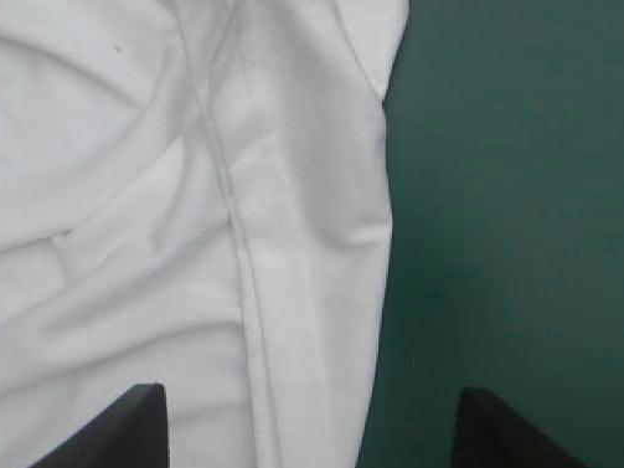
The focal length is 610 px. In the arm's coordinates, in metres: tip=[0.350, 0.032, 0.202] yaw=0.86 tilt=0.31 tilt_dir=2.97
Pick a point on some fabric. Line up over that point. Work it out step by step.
Fabric: at (149, 186)
Going straight down, the gripper lands at: (354, 323)
Error right in the image ≈ -0.085 m
Error up in the image ≈ 0.052 m
Image right, in the arm's axes = (cos(yaw), sin(yaw)) = (cos(0.86), sin(0.86)) = (0.652, 0.758)
Image up, in the arm's axes = (-sin(yaw), cos(yaw)) = (-0.758, 0.652)
Move = error right × image right + error up × image up = -0.085 × (0.652, 0.758) + 0.052 × (-0.758, 0.652) = (-0.095, -0.031) m
New position = tip + move = (0.350, 0.032) + (-0.095, -0.031) = (0.255, 0.001) m
Length of the move = √((-0.095)² + (-0.031)²) = 0.100 m
Lined up already (within 0.02 m)? 0.100 ≥ 0.02, so no
